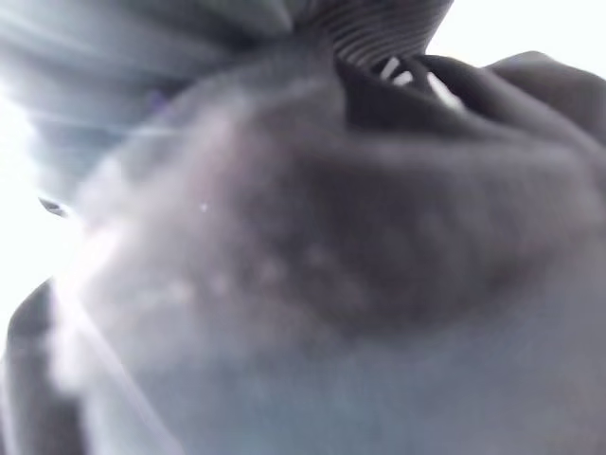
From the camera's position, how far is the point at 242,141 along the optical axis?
88 mm

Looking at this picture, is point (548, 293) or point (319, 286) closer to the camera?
point (319, 286)

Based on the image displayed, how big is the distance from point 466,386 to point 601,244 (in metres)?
0.065

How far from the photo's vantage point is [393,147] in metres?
0.110

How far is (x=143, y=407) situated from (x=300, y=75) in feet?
0.318

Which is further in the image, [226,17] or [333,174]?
[333,174]

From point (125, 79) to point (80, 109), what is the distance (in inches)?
0.66

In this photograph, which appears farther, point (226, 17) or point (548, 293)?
point (548, 293)

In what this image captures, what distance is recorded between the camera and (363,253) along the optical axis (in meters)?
0.080

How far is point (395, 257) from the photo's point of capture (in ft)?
0.266

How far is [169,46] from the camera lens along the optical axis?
0.214 ft

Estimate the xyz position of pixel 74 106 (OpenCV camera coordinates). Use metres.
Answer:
(-0.053, -0.034, 0.074)

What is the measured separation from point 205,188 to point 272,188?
0.060 ft

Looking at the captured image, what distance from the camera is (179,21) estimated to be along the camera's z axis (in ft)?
0.205

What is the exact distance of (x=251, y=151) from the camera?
0.291 ft

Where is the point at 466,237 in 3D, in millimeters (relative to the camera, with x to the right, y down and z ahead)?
(59, -1, 99)

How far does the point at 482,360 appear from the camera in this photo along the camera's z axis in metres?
0.085

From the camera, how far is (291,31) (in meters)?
0.087

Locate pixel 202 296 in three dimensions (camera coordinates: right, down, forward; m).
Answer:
(-0.021, 0.013, 0.071)

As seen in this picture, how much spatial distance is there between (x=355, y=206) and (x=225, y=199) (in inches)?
1.52

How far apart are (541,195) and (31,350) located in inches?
6.81
